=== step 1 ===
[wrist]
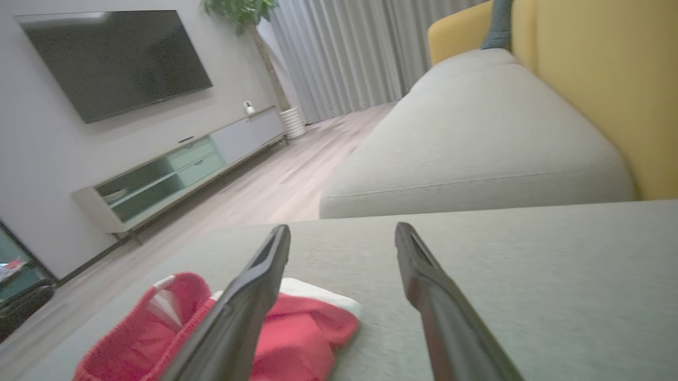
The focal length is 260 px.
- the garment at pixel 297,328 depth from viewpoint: 7 in
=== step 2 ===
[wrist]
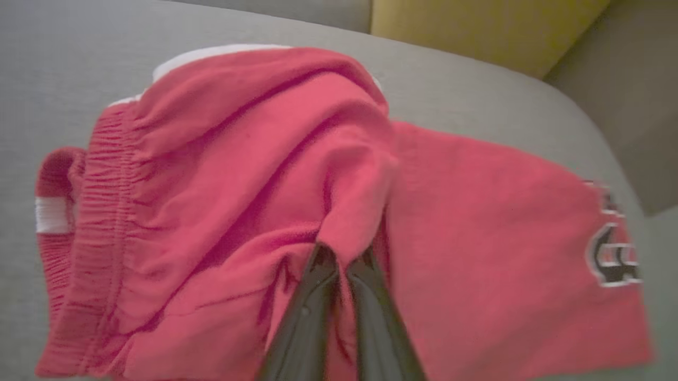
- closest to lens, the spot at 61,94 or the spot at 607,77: The spot at 61,94
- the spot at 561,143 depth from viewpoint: 11 in
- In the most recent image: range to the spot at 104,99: 7 in
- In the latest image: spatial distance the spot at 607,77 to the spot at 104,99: 23 in
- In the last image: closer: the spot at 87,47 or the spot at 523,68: The spot at 87,47
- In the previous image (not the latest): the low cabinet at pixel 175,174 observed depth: 81 in
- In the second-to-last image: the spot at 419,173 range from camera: 20 in
